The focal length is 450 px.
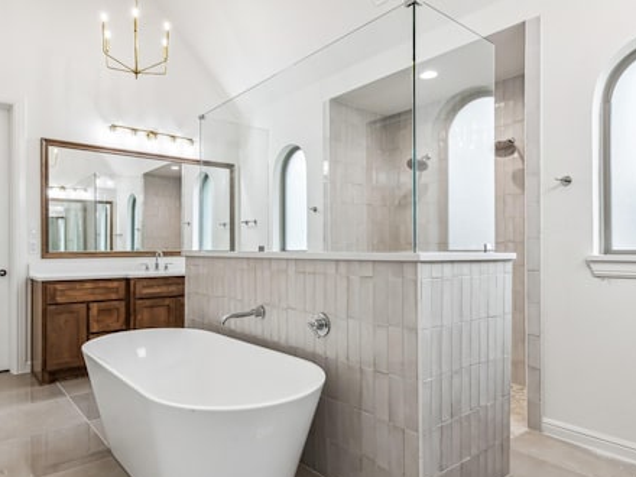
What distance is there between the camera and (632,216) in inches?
90.3

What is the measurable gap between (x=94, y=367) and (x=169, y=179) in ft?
8.59

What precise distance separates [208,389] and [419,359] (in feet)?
3.82

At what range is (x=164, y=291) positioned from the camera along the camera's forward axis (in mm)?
3651

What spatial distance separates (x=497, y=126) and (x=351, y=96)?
49.0 inches

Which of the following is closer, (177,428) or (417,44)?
(177,428)

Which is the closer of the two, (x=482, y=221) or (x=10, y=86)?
(x=482, y=221)

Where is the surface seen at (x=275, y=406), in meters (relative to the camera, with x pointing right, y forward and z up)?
(-0.14, 1.40, -0.54)

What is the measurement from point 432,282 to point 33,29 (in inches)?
145

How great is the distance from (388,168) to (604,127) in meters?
1.04

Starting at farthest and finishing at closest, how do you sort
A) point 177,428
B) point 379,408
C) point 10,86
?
point 10,86
point 379,408
point 177,428

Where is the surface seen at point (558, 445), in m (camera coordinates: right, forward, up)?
(1.17, 2.31, -1.03)

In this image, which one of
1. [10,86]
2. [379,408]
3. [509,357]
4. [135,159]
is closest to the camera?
[379,408]

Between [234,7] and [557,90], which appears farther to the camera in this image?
[234,7]

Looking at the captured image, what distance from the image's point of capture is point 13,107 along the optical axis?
3.26m

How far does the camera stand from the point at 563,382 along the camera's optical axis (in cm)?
239

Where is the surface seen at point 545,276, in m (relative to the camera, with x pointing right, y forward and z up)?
(1.17, 2.45, -0.20)

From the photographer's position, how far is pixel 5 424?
91.2 inches

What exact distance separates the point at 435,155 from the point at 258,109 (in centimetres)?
140

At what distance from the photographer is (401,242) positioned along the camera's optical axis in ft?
6.25

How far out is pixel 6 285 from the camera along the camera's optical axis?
3.30 meters

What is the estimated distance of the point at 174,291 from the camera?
3.72 metres

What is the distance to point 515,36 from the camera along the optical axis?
2.73 m
